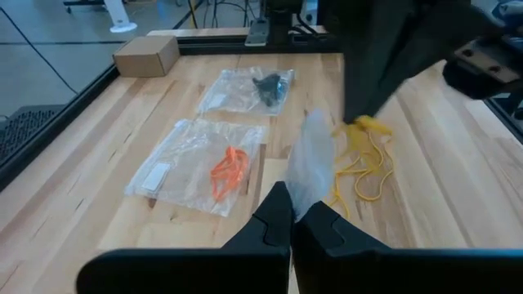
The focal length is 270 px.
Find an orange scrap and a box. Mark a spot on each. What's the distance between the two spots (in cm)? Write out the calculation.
Orange scrap: pixel (227, 171), depth ≈ 36.0 cm
Box: pixel (145, 57), depth ≈ 55.4 cm
Gap across the image ≈ 29.9 cm
Depth gap = 55.4 - 36.0 = 19.4 cm
Total distance = sqrt(gap across the image^2 + depth gap^2) = sqrt(29.9^2 + 19.4^2) = 35.6 cm
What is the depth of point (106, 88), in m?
0.56
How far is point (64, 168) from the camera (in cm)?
38.9
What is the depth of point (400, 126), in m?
0.41
